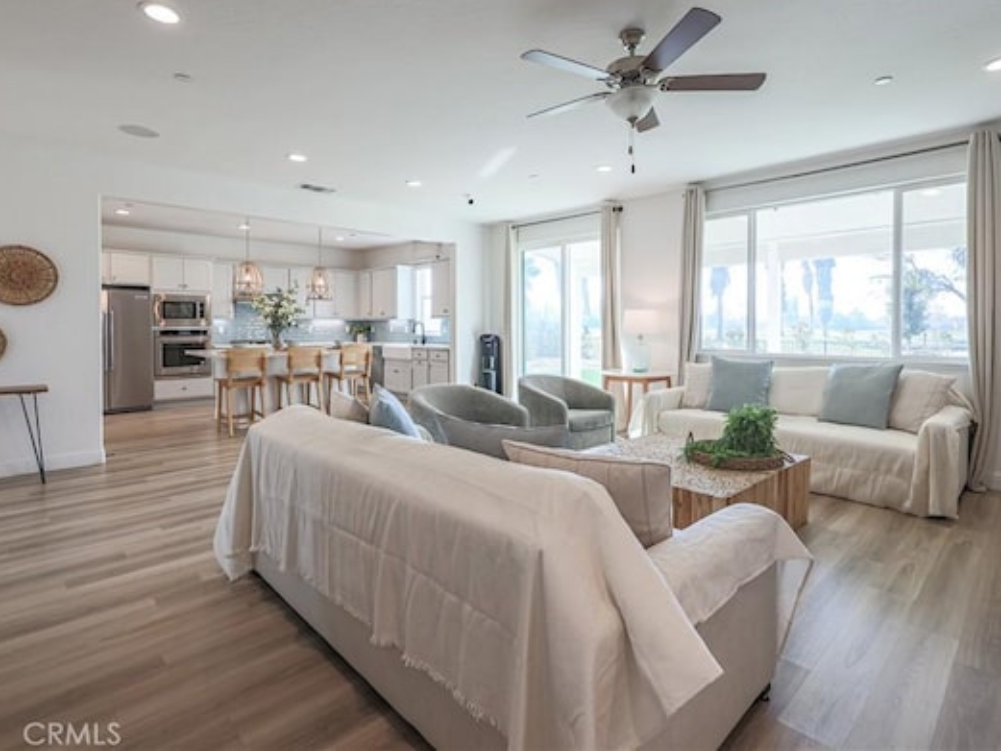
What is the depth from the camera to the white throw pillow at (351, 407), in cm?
255.5
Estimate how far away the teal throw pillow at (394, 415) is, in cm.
238.3
